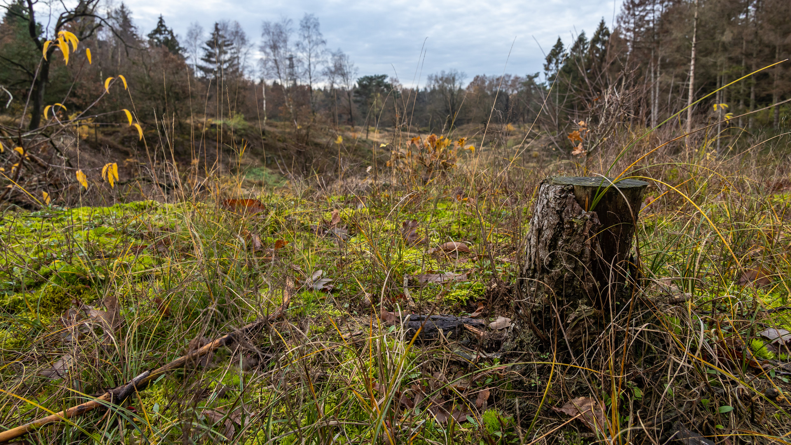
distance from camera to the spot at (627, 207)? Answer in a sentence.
The distance between the lens and the spot at (627, 207) is 29.2 in.
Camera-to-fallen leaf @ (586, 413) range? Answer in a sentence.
The distance from the camera to the fallen leaf @ (586, 413) comes out to 25.8 in.
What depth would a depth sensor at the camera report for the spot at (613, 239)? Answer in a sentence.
The spot at (613, 239) is at a depth of 29.6 in.
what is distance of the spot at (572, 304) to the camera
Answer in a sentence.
From the look of it, the spot at (572, 304) is 29.9 in from the camera.
